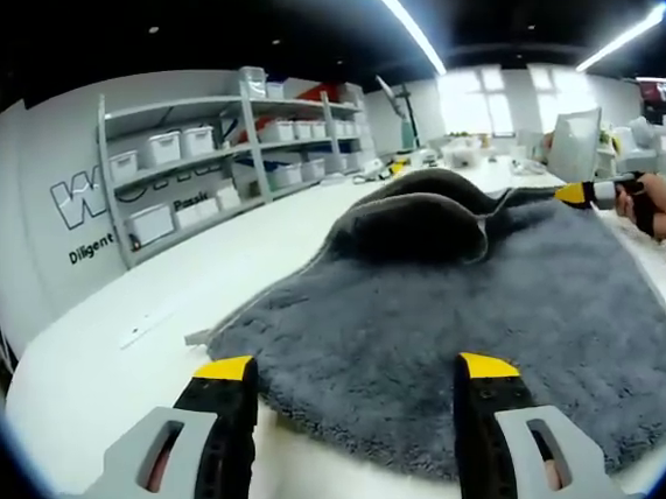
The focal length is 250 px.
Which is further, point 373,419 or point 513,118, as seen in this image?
point 513,118

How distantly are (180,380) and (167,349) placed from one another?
0.063m

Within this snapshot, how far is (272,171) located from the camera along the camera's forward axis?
3112 millimetres

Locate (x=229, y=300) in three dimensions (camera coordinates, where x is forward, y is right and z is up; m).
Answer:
(0.269, -0.123, -0.059)

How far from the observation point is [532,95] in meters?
3.436

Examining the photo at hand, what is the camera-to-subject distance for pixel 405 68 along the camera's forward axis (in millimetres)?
4080

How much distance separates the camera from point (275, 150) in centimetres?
333.9

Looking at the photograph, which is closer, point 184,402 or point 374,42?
point 184,402

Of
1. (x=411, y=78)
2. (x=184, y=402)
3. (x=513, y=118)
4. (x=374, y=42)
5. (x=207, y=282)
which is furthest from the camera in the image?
(x=411, y=78)

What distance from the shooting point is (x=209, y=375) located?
8.9 centimetres

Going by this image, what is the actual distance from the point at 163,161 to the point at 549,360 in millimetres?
2196

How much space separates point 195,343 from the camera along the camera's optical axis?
0.187 m

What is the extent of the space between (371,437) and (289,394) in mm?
51

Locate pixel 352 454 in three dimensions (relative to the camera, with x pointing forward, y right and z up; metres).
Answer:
(0.084, 0.007, -0.093)

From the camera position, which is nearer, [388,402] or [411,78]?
[388,402]

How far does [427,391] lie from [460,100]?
635.8cm

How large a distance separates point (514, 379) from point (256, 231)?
1.978 ft

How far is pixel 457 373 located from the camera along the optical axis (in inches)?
3.67

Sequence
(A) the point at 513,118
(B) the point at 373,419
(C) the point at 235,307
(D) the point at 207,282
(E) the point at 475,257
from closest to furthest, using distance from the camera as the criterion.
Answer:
(B) the point at 373,419, (E) the point at 475,257, (C) the point at 235,307, (D) the point at 207,282, (A) the point at 513,118

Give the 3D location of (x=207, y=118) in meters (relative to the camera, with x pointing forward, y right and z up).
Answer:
(2.322, -1.497, 1.510)

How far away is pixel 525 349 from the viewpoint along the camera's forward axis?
9.9 cm

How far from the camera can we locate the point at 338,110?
3.759 meters

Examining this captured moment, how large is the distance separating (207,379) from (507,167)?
1.077m
